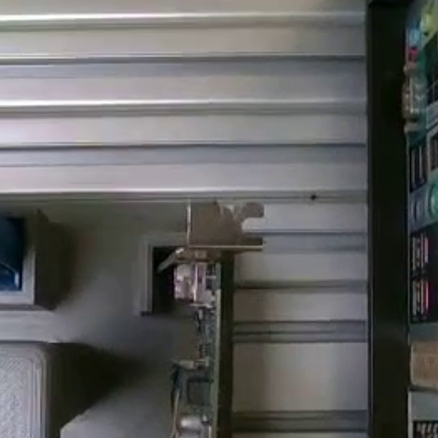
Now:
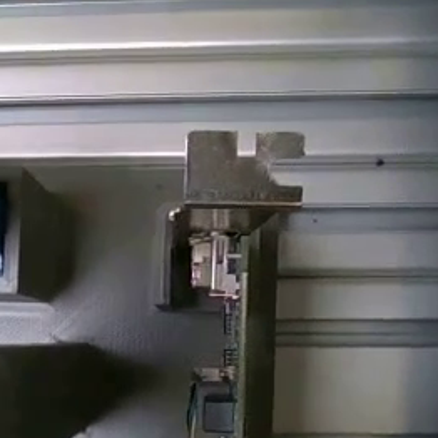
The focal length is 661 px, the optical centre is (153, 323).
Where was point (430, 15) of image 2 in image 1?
[350, 81]
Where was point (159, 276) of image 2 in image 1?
[144, 290]
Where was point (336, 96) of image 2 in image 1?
[279, 144]
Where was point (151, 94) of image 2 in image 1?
[132, 142]
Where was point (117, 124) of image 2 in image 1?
[105, 166]
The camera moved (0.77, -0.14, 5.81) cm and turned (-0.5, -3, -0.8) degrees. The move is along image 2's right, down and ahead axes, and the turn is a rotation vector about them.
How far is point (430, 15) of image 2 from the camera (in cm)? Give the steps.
Match in image 1: (350, 81)
Lens distortion: small
With the camera's turn undone = (350, 81) rotated by (0.5, 3, 0.8) degrees = (393, 73)
Disparity in y = 73 - 15 = 58 px
Pixels from centre = 73 - 323 = -250 px
Depth = (focal length * move down - pixels from centre * move ahead) / disparity = (661 * (-0.14) - (-250) * 5.81) / 58 = (-92.54 - (-1452.5)) / 58 = 1359.96 / 58 = 23.4 cm
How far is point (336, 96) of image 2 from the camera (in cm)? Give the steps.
Match in image 1: (279, 144)
Lens distortion: small
With the camera's turn undone = (279, 144) rotated by (0.5, 3, 0.8) degrees = (318, 138)
Disparity in y = 138 - 96 = 42 px
Pixels from centre = 138 - 323 = -185 px
Depth = (focal length * move down - pixels from centre * move ahead) / disparity = (661 * (-0.14) - (-185) * 5.81) / 42 = (-92.54 - (-1074.85)) / 42 = 982.31 / 42 = 23.4 cm
